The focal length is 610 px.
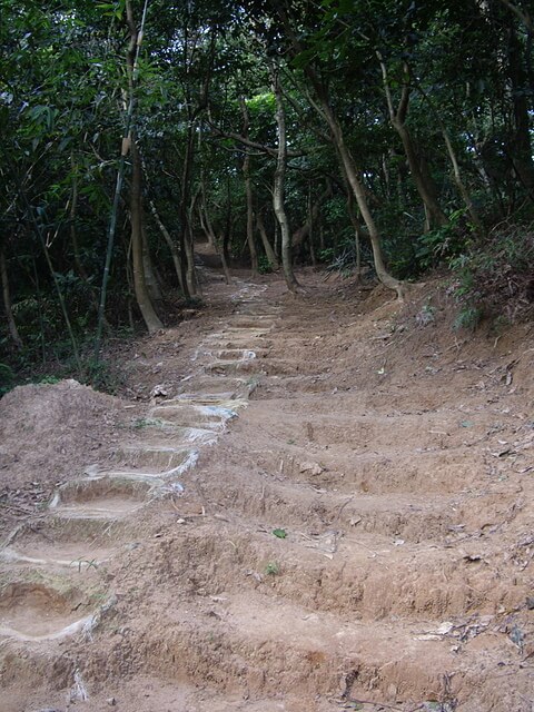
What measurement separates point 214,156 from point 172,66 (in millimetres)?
3507

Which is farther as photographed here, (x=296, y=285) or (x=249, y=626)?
(x=296, y=285)

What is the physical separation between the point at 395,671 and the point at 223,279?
52.9 ft

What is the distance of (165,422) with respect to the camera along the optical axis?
5.32 m

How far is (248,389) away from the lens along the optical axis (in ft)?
20.5

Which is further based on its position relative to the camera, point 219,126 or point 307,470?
point 219,126

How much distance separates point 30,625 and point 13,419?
222 cm

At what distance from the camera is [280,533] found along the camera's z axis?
3617 mm

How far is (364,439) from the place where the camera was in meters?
4.92

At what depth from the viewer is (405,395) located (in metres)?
5.62

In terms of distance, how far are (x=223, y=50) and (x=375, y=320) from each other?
6798 mm

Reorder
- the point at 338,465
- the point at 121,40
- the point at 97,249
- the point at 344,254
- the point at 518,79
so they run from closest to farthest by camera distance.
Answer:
the point at 338,465
the point at 518,79
the point at 121,40
the point at 97,249
the point at 344,254

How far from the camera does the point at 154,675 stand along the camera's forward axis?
9.01 ft

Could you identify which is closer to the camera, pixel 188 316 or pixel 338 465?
pixel 338 465

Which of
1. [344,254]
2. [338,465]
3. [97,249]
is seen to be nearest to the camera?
[338,465]

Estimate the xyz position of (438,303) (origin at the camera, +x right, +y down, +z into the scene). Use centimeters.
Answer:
(189, -58, 675)

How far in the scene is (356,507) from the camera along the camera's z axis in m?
3.88

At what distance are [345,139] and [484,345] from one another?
5833 millimetres

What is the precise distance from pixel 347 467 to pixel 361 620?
61.4 inches

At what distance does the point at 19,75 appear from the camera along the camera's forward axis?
618 centimetres

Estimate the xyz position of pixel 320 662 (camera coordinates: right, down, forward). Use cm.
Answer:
(24, 134, 268)

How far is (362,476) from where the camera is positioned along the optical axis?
4.34 metres

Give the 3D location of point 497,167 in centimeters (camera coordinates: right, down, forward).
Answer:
(318, -260, 845)
